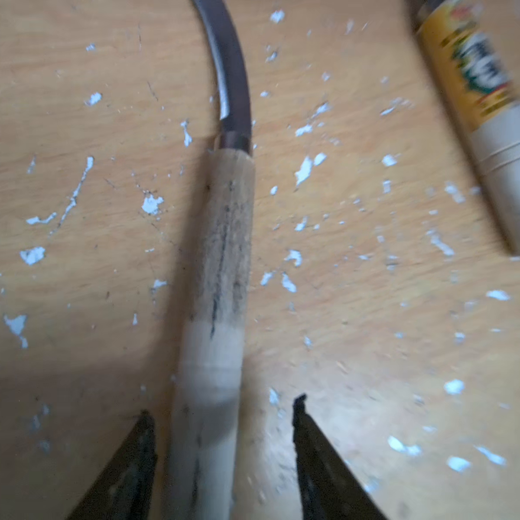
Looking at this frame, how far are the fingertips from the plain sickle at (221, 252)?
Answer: about 2.2 in
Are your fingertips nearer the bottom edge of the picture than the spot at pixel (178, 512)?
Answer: no
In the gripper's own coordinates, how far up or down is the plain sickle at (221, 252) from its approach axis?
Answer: 1.7 in up
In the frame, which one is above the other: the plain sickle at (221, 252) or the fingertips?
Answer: the plain sickle at (221, 252)
